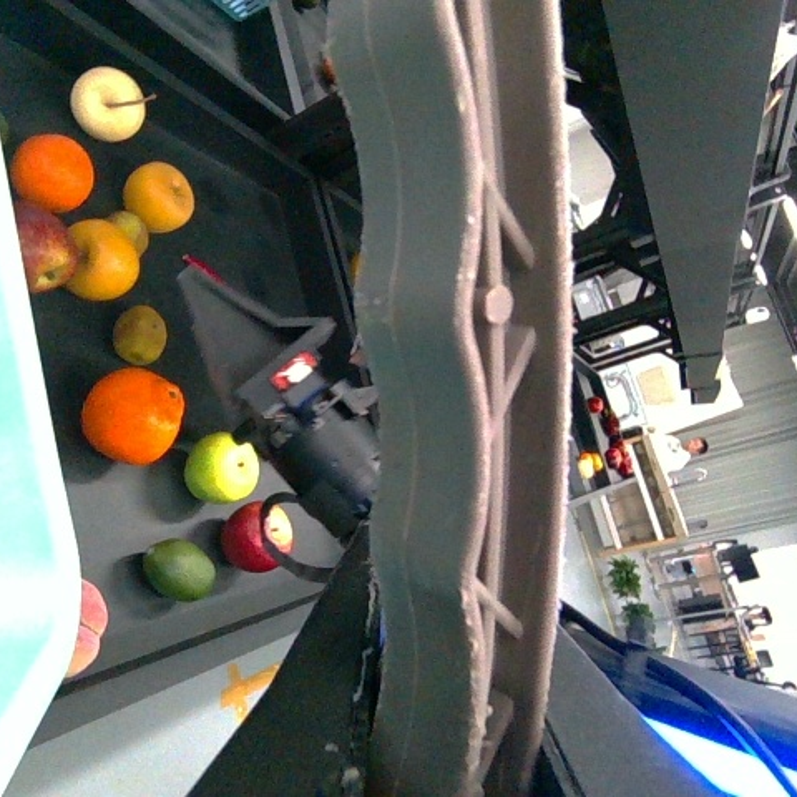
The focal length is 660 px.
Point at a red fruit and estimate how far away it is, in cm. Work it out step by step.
Location: (48, 253)
Endpoints: (41, 208), (56, 286)
Size in pixels = √((56 - 41)² + (286 - 208)²) = 79 px
Physical size ≈ 7.1 cm
Distance = focal length × physical size / size in pixels = 660 × 7.1 / 79 = 59.3 cm
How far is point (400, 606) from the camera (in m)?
0.062
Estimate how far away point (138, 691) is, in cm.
6.8
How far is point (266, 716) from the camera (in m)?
0.063
